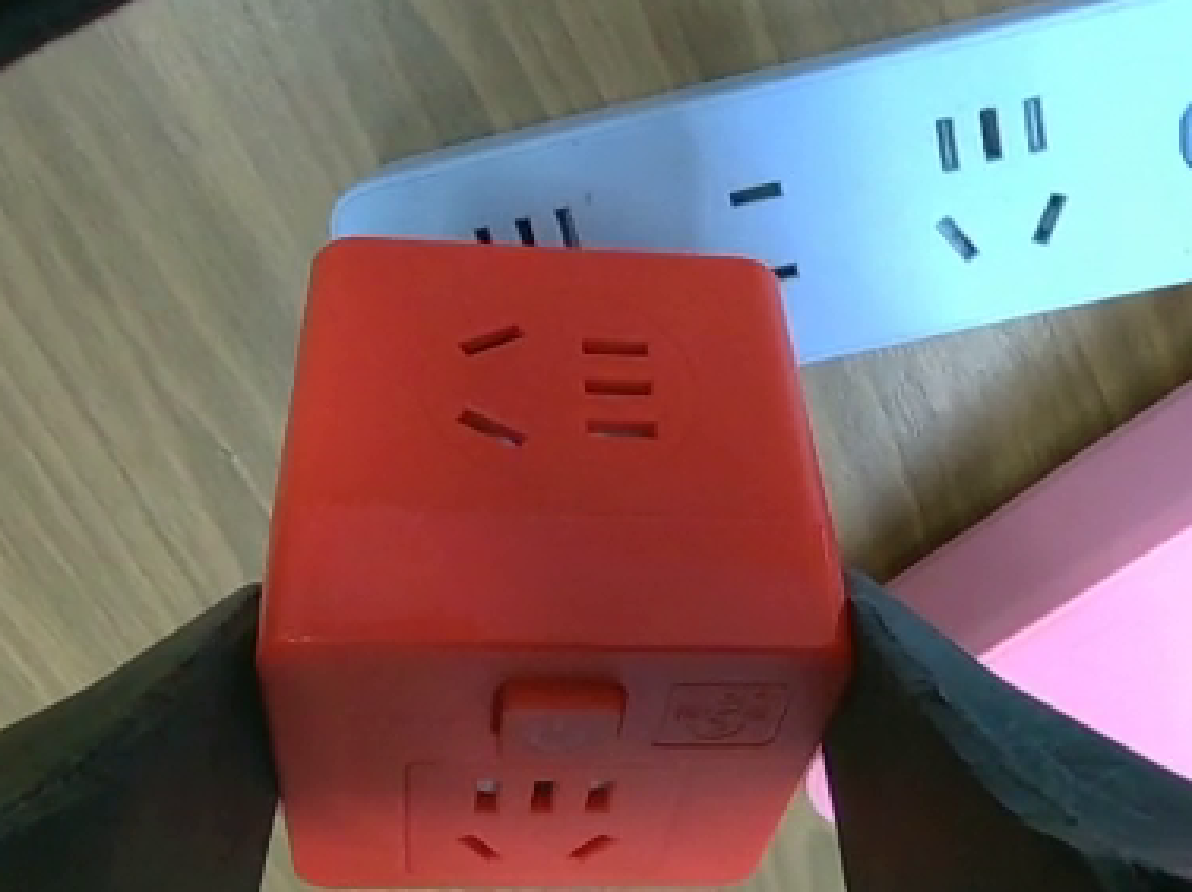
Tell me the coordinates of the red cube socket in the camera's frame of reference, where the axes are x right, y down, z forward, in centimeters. (-0.4, 1.9, 11.8)
